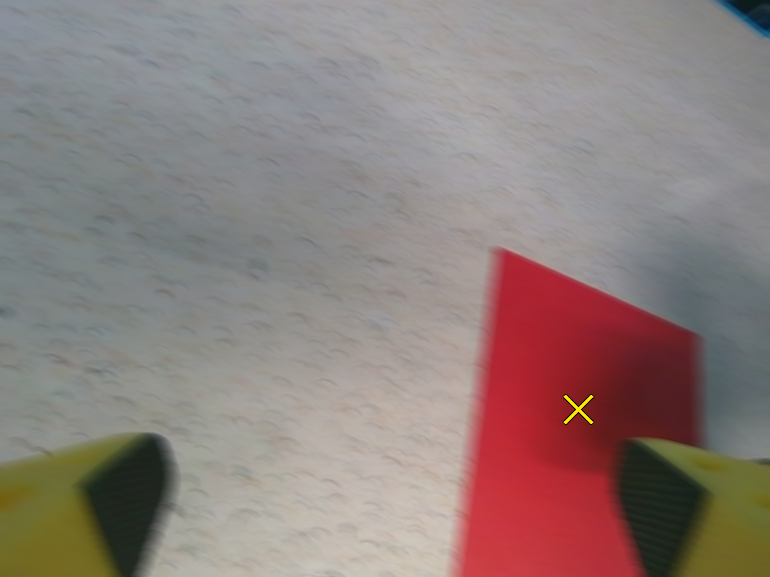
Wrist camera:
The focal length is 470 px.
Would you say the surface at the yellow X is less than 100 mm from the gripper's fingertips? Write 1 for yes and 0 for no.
0
